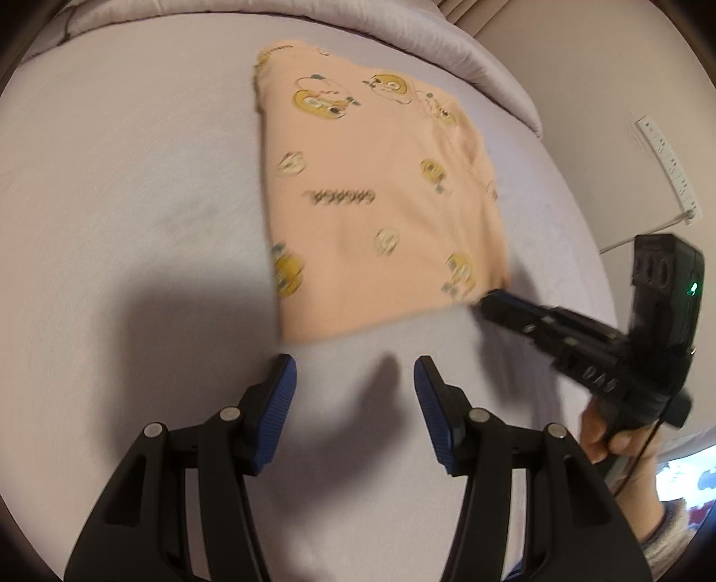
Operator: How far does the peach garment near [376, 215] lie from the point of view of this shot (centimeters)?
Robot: approximately 13.2 centimetres
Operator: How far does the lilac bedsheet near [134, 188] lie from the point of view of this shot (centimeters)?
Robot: approximately 9.2 centimetres
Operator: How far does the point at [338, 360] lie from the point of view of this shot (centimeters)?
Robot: approximately 11.5 centimetres
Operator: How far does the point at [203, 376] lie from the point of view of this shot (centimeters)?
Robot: approximately 8.9 centimetres
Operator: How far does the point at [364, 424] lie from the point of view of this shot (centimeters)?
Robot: approximately 11.2 centimetres
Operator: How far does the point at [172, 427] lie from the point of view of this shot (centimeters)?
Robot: approximately 7.6 centimetres
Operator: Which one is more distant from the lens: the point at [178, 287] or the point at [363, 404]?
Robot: the point at [363, 404]
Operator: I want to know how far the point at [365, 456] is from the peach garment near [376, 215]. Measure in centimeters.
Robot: approximately 11.3 centimetres
